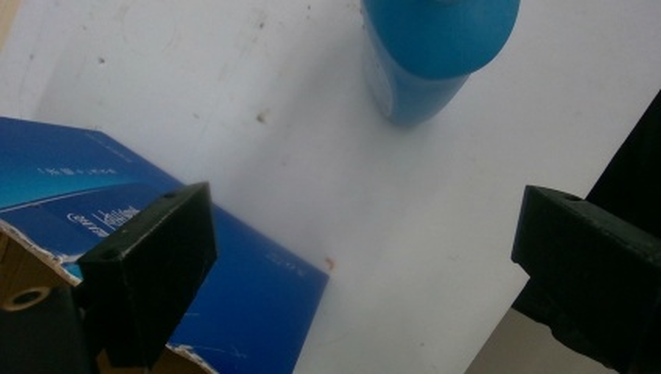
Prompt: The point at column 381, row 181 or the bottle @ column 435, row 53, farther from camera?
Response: The point at column 381, row 181

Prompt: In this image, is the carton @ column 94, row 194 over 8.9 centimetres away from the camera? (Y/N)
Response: Y

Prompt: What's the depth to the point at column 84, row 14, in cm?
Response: 29.5 centimetres

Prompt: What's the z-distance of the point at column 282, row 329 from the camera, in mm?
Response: 185 millimetres

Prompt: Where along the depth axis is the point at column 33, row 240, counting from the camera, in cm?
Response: 13.8 centimetres

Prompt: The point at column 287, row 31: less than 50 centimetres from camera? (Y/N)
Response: Y

